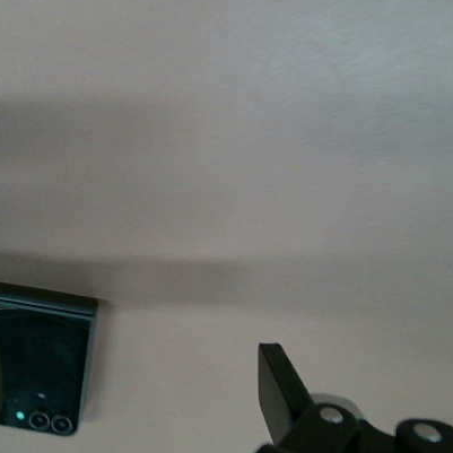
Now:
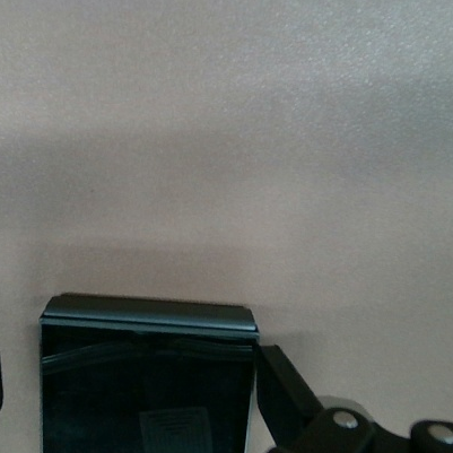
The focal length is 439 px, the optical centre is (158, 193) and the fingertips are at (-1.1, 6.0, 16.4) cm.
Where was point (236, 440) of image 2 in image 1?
[76, 383]
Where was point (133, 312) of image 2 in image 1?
[25, 297]
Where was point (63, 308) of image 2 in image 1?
out of view
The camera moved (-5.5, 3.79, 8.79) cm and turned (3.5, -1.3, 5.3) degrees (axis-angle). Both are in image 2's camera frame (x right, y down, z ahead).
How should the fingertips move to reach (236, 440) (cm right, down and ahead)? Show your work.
Same point in image 1: (76, 383)
Lens distortion: small
Corrected for the turn = (76, 383) rotated by (-3.5, 1.3, -5.3) degrees = (104, 422)
Disparity in x = 104 - 236 = -132 px
Pixels from centre = 104 - 158 = -54 px
Depth = (focal length * move right - pixels from centre * move ahead) / disparity = (439 * (-5.5) - (-54) * 8.79) / (-132) = (-2414.5 - (-474.66)) / (-132) = -1939.84 / (-132) = 14.7 cm
Right of the camera = (x - centre x) * depth / focal length = (236 - 158) * 14.7 / 439 = 2.6 cm
Down from the camera = (y - centre y) * depth / focal length = (440 - 193) * 14.7 / 439 = 8.3 cm
Offset = (right, down, depth) - fingertips = (2.6, 8.3, 14.7) - (-1.1, 6.0, 16.4) = (3.7, 2.3, -1.7) cm
Would the fingertips close on that exact spot? no
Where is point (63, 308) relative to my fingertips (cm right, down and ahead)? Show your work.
Same point in image 1: out of view, so can't triangulate
Depth by eye: about 14.4 cm
Right of the camera = (x - centre x) * depth / focal length = (63 - 158) * 14.4 / 439 = -3.1 cm
Down from the camera = (y - centre y) * depth / focal length = (308 - 193) * 14.4 / 439 = 3.8 cm
Offset = (right, down, depth) - fingertips = (-3.1, 3.8, 14.4) - (-1.1, 6.0, 16.4) = (-2.0, -2.2, -2.0) cm
Would the fingertips close on that exact spot? no
